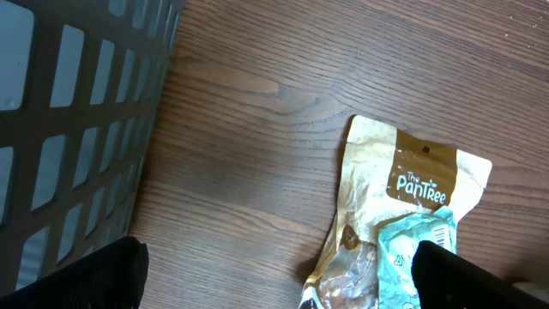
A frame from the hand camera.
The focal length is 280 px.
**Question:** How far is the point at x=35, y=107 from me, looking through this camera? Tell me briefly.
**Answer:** Depth: 9 cm.

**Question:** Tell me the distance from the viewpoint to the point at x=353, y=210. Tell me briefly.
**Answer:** Its depth is about 26 cm.

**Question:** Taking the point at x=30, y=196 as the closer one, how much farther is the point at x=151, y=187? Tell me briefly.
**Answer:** Looks like 17 cm.

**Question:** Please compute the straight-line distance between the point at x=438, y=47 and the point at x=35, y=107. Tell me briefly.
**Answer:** Just about 29 cm.

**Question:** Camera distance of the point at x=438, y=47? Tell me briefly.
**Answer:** Close to 25 cm.

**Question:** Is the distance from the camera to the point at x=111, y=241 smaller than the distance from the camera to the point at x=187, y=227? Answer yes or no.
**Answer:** Yes.

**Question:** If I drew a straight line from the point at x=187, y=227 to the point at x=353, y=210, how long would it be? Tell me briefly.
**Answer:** 16 cm

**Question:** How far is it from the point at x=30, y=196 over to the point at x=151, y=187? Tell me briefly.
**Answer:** ~17 cm

